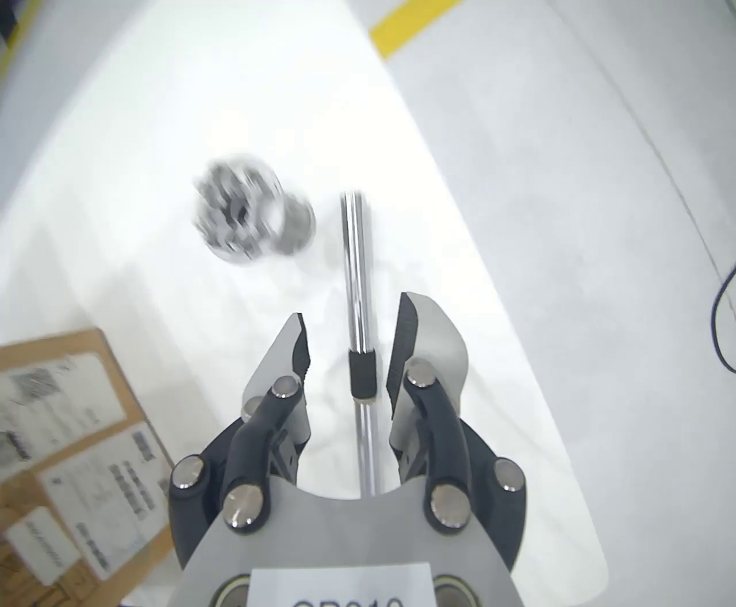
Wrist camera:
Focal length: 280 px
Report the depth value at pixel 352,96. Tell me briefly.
About 181 millimetres.
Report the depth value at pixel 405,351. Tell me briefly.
About 95 millimetres.
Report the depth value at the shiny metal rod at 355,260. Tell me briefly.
About 175 millimetres.
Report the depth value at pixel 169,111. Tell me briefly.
About 222 millimetres.
